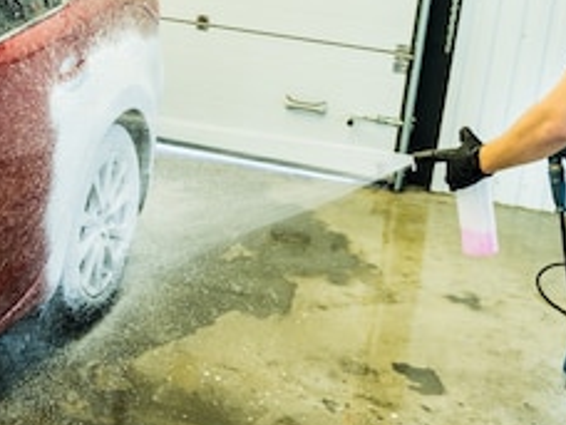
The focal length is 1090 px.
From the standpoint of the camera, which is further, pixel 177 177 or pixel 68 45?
pixel 177 177

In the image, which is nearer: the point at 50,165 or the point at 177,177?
the point at 50,165

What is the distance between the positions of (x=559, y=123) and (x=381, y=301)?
2041mm

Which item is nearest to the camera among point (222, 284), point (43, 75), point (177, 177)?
point (43, 75)

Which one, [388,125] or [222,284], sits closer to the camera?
[222,284]

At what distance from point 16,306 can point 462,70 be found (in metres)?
3.54

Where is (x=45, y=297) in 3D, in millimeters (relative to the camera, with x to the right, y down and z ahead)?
(-739, 268, 3400)

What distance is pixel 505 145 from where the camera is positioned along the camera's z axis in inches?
112

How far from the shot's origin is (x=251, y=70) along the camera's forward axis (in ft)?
20.6

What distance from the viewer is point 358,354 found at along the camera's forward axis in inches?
164

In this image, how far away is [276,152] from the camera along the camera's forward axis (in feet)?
20.8

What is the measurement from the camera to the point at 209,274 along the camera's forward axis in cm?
465

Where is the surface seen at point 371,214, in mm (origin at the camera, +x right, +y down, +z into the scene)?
(432, 6, 5728)

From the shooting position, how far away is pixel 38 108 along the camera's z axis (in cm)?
303

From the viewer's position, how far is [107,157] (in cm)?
380

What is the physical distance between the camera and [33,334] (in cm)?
384

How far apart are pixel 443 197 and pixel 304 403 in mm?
2675

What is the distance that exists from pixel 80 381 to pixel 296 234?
74.0 inches

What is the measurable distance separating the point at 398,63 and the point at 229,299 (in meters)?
2.15

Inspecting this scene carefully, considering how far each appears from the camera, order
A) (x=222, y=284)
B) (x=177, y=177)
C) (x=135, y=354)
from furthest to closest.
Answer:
(x=177, y=177) → (x=222, y=284) → (x=135, y=354)

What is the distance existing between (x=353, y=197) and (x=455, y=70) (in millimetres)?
877

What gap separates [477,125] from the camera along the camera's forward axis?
616 cm

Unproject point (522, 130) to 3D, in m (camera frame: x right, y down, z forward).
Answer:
(0.57, -0.20, 2.80)
